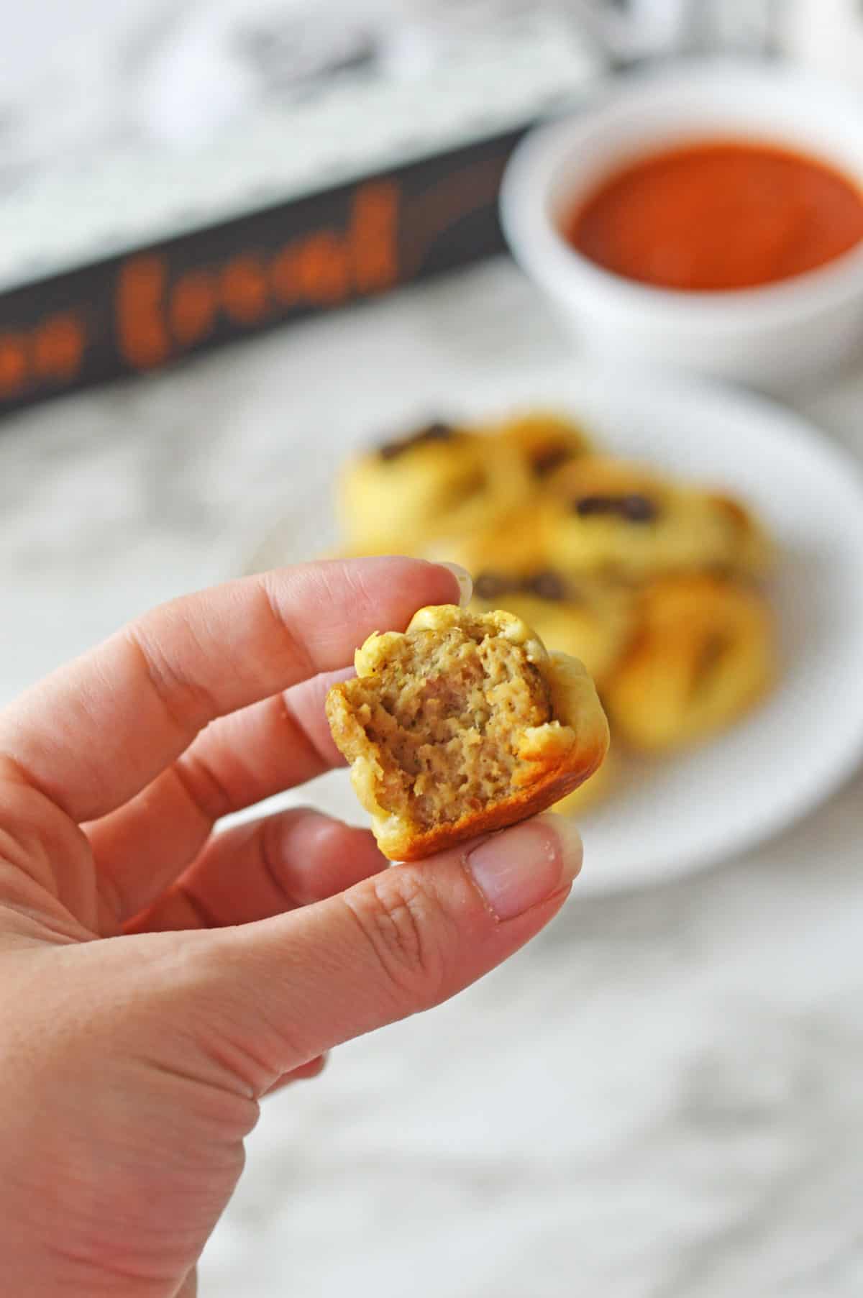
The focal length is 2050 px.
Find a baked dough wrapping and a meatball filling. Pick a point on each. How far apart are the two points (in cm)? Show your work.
Baked dough wrapping: at (462, 727), depth: about 29.6 cm
Meatball filling: at (446, 723), depth: about 29.8 cm
Gap across the image: about 0.2 cm
Depth gap = 29.8 - 29.6 = 0.2 cm
Total distance = sqrt(gap across the image^2 + depth gap^2) = sqrt(0.2^2 + 0.2^2) = 0.3 cm
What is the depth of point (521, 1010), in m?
0.407
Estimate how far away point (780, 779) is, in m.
0.411
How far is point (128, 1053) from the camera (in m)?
0.265
